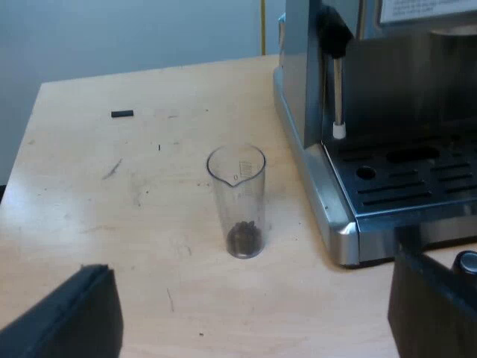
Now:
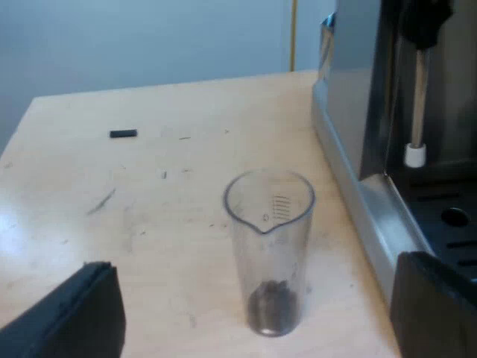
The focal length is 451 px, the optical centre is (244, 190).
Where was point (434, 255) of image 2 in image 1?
[349, 198]
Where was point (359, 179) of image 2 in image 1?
[304, 148]
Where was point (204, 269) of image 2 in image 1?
[194, 216]
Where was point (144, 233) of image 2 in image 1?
[147, 192]
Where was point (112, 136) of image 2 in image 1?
[113, 115]
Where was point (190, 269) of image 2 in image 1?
[184, 217]
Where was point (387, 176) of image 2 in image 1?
[323, 145]
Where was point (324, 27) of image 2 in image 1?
[281, 23]
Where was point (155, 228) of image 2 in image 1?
[156, 188]
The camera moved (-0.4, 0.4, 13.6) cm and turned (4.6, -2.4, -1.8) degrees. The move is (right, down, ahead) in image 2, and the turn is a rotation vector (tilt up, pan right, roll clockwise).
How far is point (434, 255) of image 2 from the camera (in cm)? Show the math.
In image 1: (349, 198)
Lens distortion: small
Corrected for the turn = (349, 198) rotated by (-4.6, 2.4, 1.8) degrees = (369, 238)
Disparity in x = 369 − 434 = -65 px
Pixels from centre = 369 − 244 = 125 px
Depth = (focal length × move right − pixels from centre × move ahead) ÷ disparity = (451 × (-0.4) − 125 × 13.6) ÷ (-65) = (-180.4 − 1700) ÷ (-65) = -1880.4 ÷ (-65) = 28.9 cm
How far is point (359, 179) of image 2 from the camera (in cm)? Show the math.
In image 1: (304, 148)
Lens distortion: small
Corrected for the turn = (304, 148) rotated by (-4.6, 2.4, 1.8) degrees = (324, 186)
Disparity in x = 324 − 359 = -35 px
Pixels from centre = 324 − 244 = 80 px
Depth = (focal length × move right − pixels from centre × move ahead) ÷ disparity = (451 × (-0.4) − 80 × 13.6) ÷ (-35) = (-180.4 − 1088) ÷ (-35) = -1268.4 ÷ (-35) = 36.2 cm
